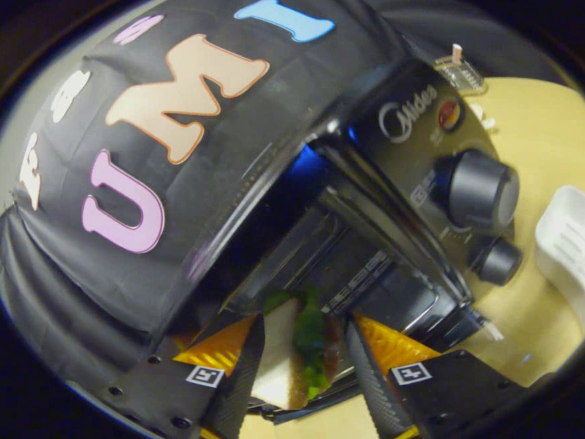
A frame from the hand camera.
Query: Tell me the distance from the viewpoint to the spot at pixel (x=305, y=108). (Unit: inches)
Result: Roughly 18.4 in
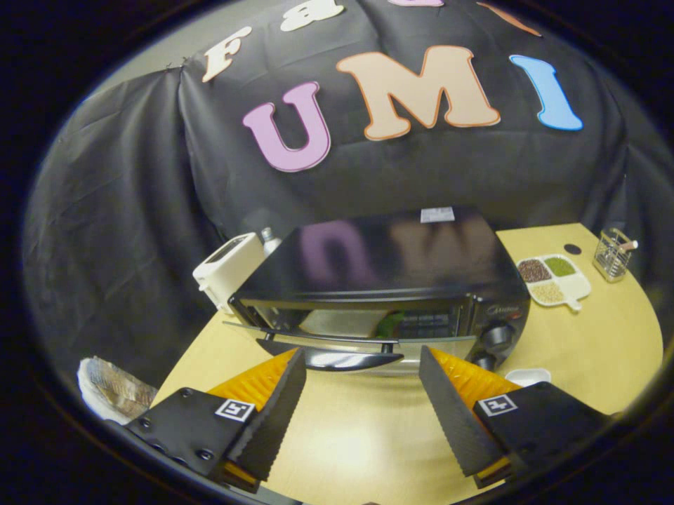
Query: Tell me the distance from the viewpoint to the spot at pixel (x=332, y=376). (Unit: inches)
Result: Roughly 11.6 in
